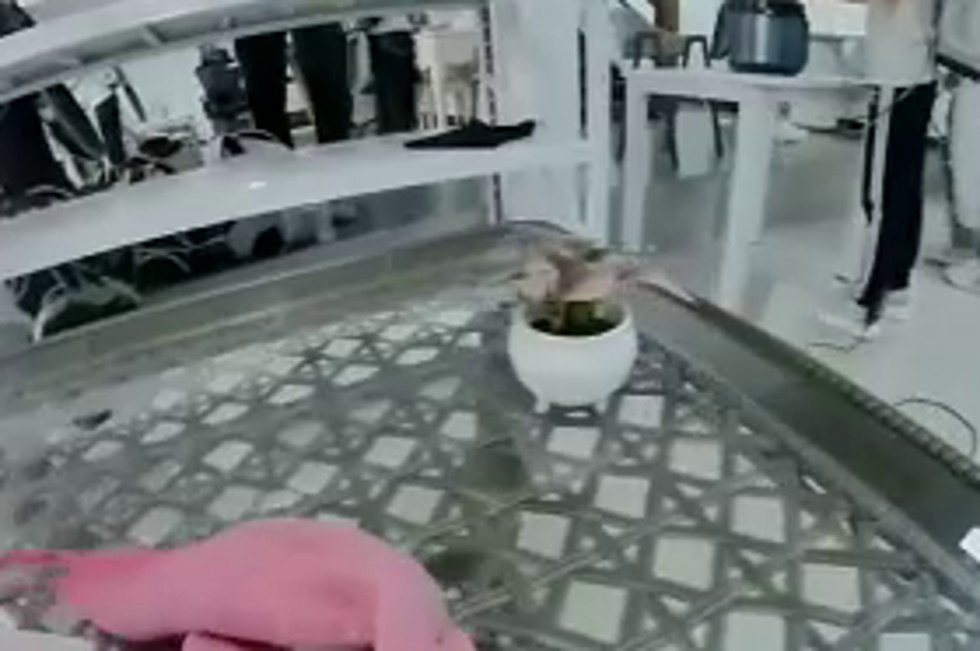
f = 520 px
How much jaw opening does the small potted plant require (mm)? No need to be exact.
The small potted plant: about 57 mm.

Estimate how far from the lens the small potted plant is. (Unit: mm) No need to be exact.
The depth is 233 mm.

